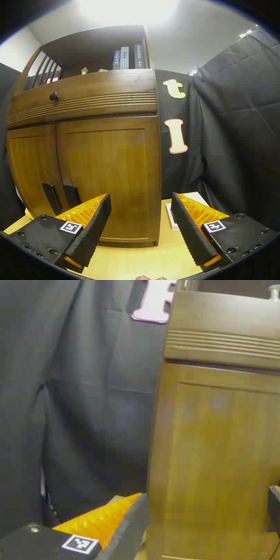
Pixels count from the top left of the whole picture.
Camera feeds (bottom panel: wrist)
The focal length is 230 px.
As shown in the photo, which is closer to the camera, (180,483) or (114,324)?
(180,483)

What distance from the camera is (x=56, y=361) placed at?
1055mm

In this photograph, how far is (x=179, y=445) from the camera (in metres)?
0.347

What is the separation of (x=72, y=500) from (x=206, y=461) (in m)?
1.005

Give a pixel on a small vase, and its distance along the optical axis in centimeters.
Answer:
(274,292), 45.0 centimeters

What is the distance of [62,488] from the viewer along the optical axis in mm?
1107

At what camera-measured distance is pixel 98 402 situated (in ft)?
3.354

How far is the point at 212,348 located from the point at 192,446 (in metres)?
0.182

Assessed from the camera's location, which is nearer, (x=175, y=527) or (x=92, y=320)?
(x=175, y=527)

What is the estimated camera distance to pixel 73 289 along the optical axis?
1.044 metres

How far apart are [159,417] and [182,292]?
0.855 feet

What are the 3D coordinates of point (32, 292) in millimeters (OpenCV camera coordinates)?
(-586, -634, 828)

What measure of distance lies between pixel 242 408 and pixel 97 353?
86.9 centimetres

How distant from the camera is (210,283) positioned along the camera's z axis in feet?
2.172

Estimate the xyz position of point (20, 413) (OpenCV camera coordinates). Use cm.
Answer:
(-55.3, -0.9, 91.4)

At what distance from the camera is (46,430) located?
1084 mm

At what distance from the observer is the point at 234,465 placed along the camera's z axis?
32.7 cm

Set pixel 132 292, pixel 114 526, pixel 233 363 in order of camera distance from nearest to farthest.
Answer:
pixel 114 526
pixel 233 363
pixel 132 292
